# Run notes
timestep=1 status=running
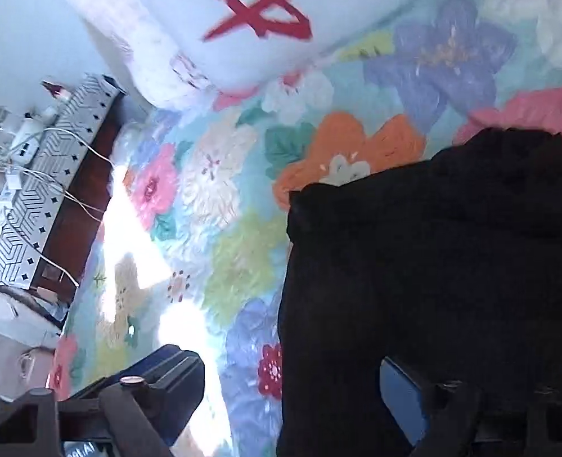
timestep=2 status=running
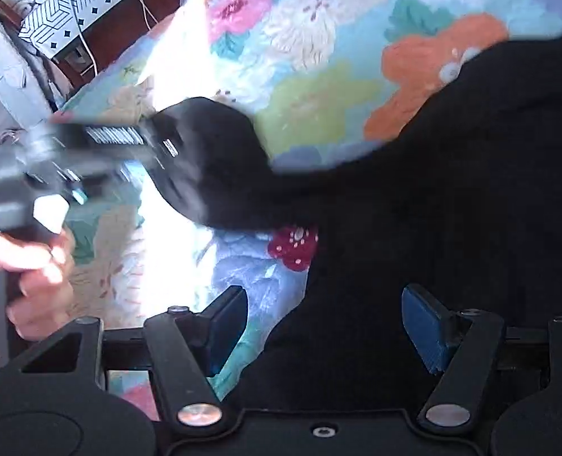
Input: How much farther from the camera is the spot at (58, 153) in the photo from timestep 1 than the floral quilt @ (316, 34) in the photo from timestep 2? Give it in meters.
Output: 0.753
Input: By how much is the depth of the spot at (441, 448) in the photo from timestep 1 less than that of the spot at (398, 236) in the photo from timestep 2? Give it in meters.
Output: 0.151
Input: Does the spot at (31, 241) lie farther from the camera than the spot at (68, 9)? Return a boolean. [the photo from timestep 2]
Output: false
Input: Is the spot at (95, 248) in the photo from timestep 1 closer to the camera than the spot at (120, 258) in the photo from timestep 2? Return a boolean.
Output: false
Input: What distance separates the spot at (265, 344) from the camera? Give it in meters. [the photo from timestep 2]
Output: 0.212
